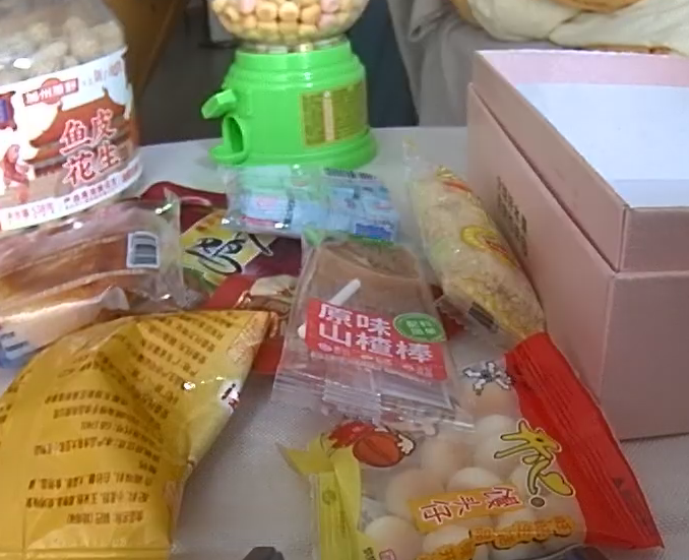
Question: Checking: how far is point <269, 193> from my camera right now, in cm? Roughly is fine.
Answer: ~30 cm

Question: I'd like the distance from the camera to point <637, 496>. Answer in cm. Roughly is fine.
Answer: ~16 cm

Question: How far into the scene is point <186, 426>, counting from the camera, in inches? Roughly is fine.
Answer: ~7 in

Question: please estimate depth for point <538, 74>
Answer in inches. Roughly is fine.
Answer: ~13 in

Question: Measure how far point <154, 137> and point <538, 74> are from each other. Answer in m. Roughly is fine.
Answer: ~2.17 m

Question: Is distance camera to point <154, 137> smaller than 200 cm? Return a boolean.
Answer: false

